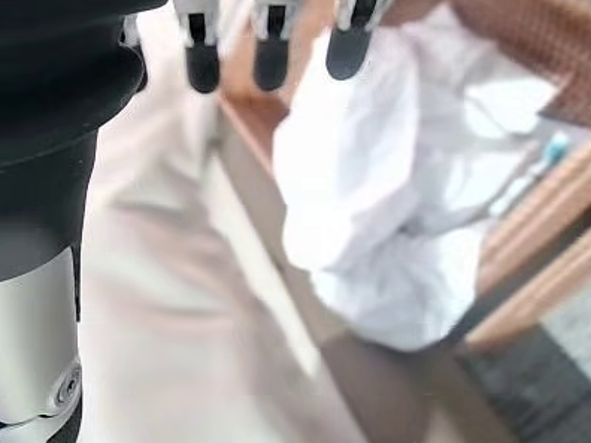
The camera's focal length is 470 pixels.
Q1. Depth comparison between point column 72, row 422 and point column 445, row 188: which is farther?
A1. point column 445, row 188

Q2. Measure the straight-line distance from point column 445, row 188 to point column 494, row 272. (in meters) Number only.
A2. 0.084

Q3. Let me know the depth of point column 494, row 272. (in meters) Number only.
A3. 0.460

Q4. Camera-to-point column 163, row 391 range? (in meters) Number only.
A4. 0.403

Q5. Compare point column 588, row 94 with point column 578, row 372: which one is closer to the camera?
A5. point column 588, row 94

Q6. need distance point column 578, row 372 to point column 588, row 94
(in meters) Number only.
A6. 0.291

